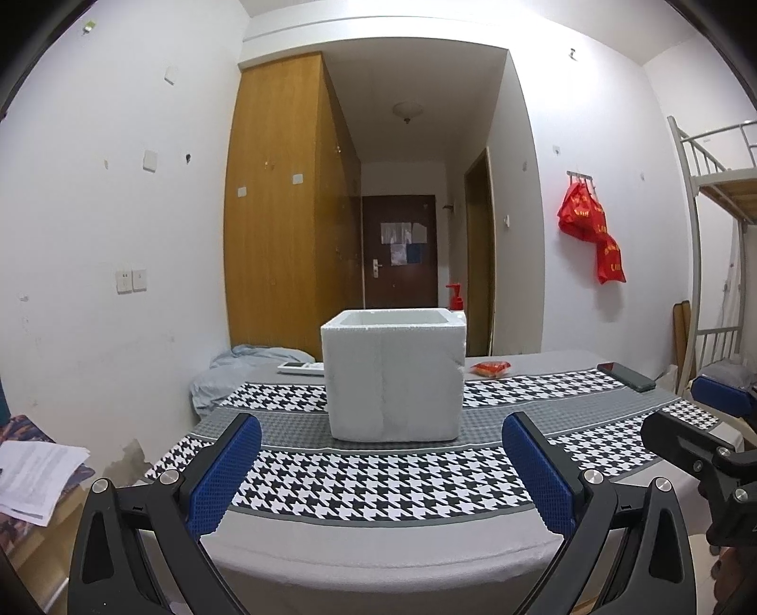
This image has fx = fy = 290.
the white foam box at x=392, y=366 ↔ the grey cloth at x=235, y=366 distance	133 cm
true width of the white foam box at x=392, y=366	17 cm
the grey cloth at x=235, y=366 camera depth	141 cm
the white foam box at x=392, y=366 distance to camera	35 cm
